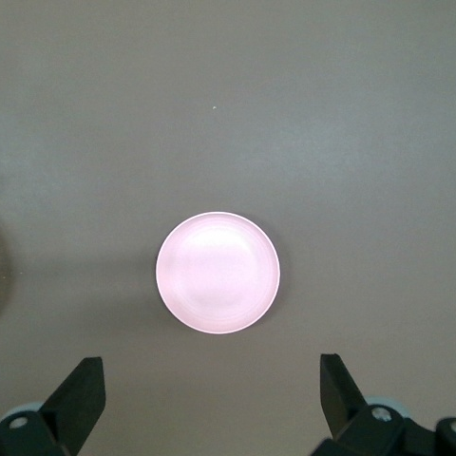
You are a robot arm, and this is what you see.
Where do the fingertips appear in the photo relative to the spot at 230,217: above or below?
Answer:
Below.
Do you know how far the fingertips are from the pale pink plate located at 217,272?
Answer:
0.435 m.
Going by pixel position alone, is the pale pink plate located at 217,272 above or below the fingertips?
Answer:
Above.
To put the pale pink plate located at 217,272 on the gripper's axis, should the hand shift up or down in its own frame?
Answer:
Down.
